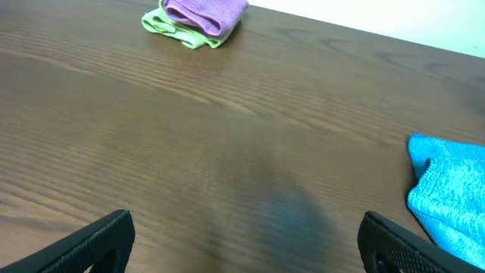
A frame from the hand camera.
Question: From the viewpoint of someone looking out from the camera, is the blue cloth at pixel x=447, y=196 on their left or right?
Answer: right

Question: Suppose the image were accidentally flipped left-to-right. On which side of centre would the green cloth at pixel x=157, y=23 then be, left or right?
Answer: right

